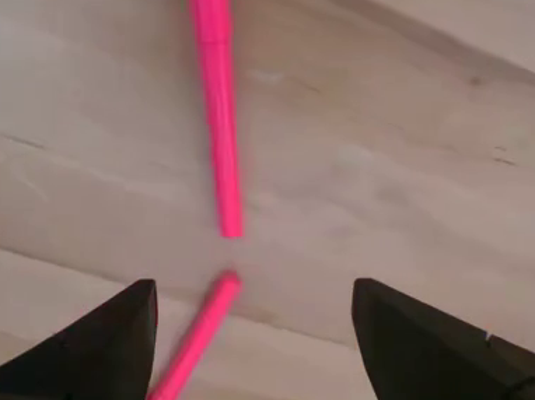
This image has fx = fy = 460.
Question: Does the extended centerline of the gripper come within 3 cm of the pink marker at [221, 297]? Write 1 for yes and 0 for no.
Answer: 0

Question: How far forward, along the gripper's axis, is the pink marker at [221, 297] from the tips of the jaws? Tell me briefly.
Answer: I'd say 8.3 cm.

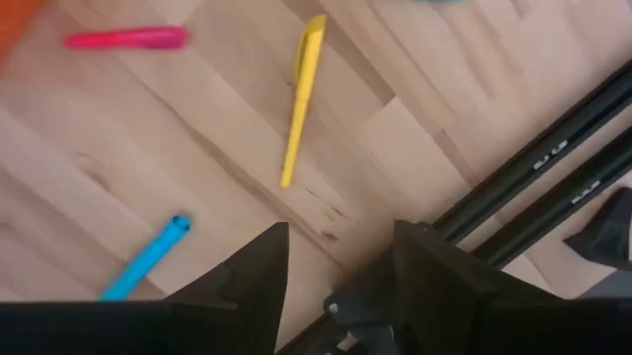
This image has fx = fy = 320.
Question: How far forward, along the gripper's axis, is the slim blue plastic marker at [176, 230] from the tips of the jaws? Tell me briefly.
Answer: I'd say 14.3 cm.

